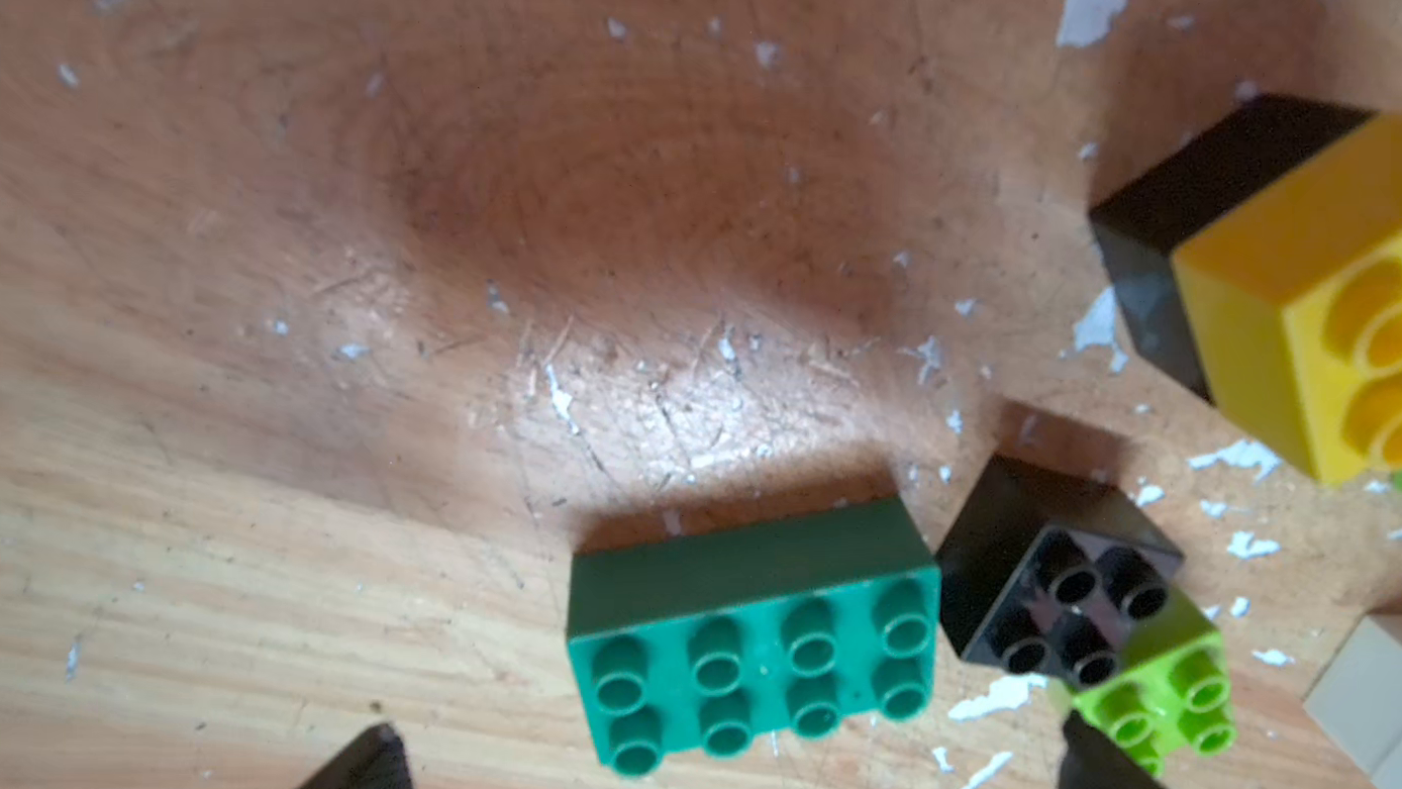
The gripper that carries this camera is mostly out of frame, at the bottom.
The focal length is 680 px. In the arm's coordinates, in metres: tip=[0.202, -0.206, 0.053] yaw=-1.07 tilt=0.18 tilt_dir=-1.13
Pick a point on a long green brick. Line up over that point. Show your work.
Long green brick: pixel (742, 633)
Where the gripper would land: (701, 631)
Offset right in the image ≈ 0.008 m
Offset up in the image ≈ -0.002 m
Image right, in the arm's axes = (cos(yaw), sin(yaw)) = (cos(-1.07), sin(-1.07)) = (0.480, -0.877)
Image up, in the arm's axes = (-sin(yaw), cos(yaw)) = (0.877, 0.480)
Move = offset right × image right + offset up × image up = 0.008 × (0.480, -0.877) + (-0.002) × (0.877, 0.480) = (0.002, -0.008) m
Goal = tip + move = (0.202, -0.206) + (0.002, -0.008) = (0.204, -0.214) m
Distance to move = √(0.002² + (-0.008)²) = 0.008 m
Lined up before moving (within 0.02 m)? 0.008 < 0.02, so yes
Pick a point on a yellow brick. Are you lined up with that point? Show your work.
Yellow brick: pixel (1369, 288)
Where the gripper would land: (701, 631)
Offset right in the image ≈ 0.075 m
Offset up in the image ≈ 0.060 m
Image right, in the arm's axes = (cos(yaw), sin(yaw)) = (cos(-1.07), sin(-1.07)) = (0.480, -0.877)
Image up, in the arm's axes = (-sin(yaw), cos(yaw)) = (0.877, 0.480)
Move = offset right × image right + offset up × image up = 0.075 × (0.480, -0.877) + 0.060 × (0.877, 0.480) = (0.089, -0.037) m
Goal = tip + move = (0.202, -0.206) + (0.089, -0.037) = (0.291, -0.243) m
Distance to move = √(0.089² + (-0.037)²) = 0.096 m
Lined up (within 0.02 m)? 0.096 ≥ 0.02, so no
